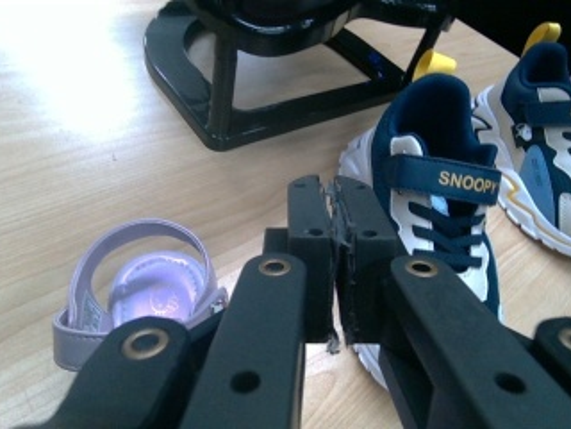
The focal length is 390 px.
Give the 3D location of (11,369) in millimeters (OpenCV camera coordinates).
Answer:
(-131, 74, 190)

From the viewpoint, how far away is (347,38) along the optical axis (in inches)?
18.74

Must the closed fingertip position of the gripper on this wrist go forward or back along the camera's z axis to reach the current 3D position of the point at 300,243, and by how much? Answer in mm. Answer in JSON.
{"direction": "back", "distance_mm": 25}

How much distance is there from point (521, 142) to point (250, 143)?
24.0cm

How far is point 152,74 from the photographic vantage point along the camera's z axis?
1.174 ft

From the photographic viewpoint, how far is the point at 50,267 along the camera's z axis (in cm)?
22.7

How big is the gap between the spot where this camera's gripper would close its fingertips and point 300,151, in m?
0.235

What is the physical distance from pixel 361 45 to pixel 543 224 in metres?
0.293

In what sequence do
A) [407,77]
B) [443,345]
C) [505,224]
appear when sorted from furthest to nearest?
[407,77]
[505,224]
[443,345]

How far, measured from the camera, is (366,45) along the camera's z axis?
47.2 centimetres

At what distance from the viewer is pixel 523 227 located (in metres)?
0.325

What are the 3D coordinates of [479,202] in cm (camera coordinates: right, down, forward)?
(10.9, -0.7, 21.3)

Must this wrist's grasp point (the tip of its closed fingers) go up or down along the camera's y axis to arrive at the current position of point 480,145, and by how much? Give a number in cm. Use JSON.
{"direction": "up", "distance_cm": 4.0}

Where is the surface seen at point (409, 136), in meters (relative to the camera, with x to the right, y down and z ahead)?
(0.073, -0.045, 0.223)

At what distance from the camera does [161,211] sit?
267 millimetres

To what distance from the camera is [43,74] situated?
1.092 ft

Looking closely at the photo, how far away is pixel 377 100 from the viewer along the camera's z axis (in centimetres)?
40.7

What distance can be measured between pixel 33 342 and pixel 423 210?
0.217m

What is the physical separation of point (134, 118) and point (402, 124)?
0.694ft

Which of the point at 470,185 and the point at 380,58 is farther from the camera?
the point at 380,58

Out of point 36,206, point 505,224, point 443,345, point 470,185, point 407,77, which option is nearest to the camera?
point 443,345

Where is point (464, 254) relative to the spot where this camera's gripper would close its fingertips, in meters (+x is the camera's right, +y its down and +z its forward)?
(0.093, 0.027, 0.108)

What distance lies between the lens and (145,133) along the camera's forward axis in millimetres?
313

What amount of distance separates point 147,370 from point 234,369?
13 millimetres

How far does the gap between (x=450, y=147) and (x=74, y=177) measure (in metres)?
0.262

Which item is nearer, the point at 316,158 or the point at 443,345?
the point at 443,345

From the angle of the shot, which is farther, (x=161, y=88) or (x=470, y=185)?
(x=161, y=88)
